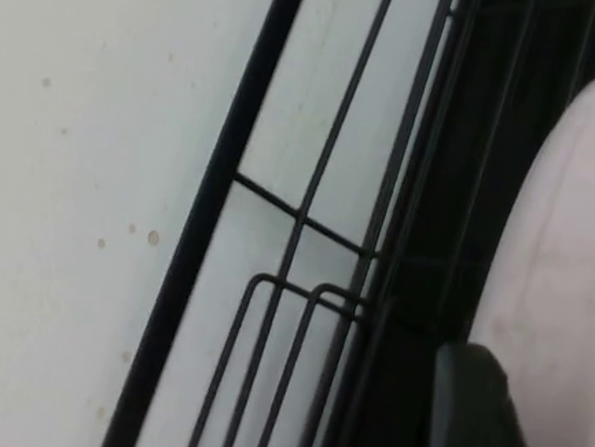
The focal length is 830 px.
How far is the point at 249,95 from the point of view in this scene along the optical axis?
12.45 inches

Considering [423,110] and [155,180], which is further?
[423,110]

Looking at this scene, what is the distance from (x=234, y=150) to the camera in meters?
0.313

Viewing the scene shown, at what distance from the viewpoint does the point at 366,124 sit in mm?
376

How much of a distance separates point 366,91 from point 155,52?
0.120m

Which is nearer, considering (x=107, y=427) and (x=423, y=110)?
(x=107, y=427)

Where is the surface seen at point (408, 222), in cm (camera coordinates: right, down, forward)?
(5.2, -0.1, 38.4)

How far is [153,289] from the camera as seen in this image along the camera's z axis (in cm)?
29.4

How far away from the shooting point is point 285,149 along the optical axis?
33.8 cm

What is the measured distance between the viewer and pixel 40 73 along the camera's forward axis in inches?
9.95

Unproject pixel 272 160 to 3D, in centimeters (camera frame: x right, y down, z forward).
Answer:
(-1.0, -2.5, 33.3)

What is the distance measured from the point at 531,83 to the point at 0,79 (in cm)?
23.3

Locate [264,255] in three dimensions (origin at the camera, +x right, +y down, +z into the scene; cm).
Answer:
(-1.3, 1.3, 33.5)

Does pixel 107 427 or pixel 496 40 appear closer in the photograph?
pixel 107 427

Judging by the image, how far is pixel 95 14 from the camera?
26.5 centimetres

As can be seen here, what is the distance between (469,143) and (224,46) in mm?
135

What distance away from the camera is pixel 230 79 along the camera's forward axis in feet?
1.019

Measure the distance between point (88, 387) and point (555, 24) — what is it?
0.842 feet

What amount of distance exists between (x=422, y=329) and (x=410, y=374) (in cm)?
2.0

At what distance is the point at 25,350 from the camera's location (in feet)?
0.852

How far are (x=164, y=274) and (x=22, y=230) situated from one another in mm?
58
